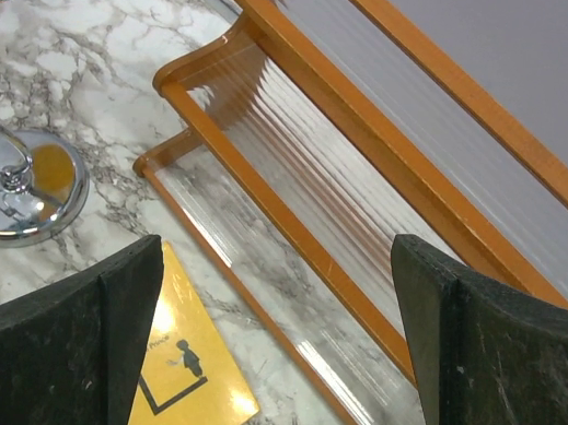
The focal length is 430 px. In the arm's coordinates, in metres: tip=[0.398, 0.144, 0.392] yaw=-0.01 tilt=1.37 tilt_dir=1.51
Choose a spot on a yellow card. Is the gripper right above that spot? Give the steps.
Yellow card: pixel (194, 397)
Where the gripper would land: (215, 359)
Error right in the picture ≈ -0.019 m
Error up in the picture ≈ -0.037 m
Picture right, in the arm's axes = (cos(yaw), sin(yaw)) = (cos(-0.01), sin(-0.01)) = (1.000, -0.010)
Picture up, in the arm's axes = (-sin(yaw), cos(yaw)) = (0.010, 1.000)
Move = error right × picture right + error up × picture up = -0.019 × (1.000, -0.010) + (-0.037) × (0.010, 1.000) = (-0.019, -0.037) m
Goal = tip + move = (0.398, 0.144) + (-0.019, -0.037) = (0.379, 0.107) m
Length of the move = √((-0.019)² + (-0.037)²) = 0.042 m
Lined up (within 0.02 m)? 0.042 ≥ 0.02, so no
